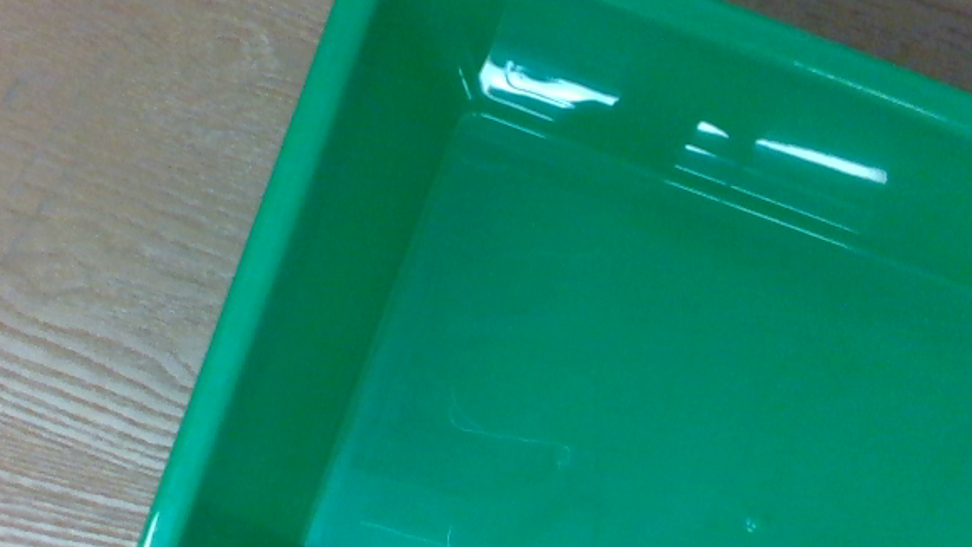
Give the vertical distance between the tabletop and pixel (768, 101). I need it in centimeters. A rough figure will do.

Approximately 10 cm

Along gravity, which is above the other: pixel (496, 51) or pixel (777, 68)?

Pixel (777, 68)

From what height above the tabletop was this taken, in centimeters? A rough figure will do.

Approximately 42 cm

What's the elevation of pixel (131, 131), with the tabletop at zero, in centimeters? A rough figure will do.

Approximately 0 cm

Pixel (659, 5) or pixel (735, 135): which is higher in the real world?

Pixel (659, 5)

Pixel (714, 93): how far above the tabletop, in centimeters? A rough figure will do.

Approximately 9 cm

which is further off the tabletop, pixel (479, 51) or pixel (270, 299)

Pixel (270, 299)

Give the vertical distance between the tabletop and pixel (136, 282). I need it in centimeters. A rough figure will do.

Approximately 0 cm

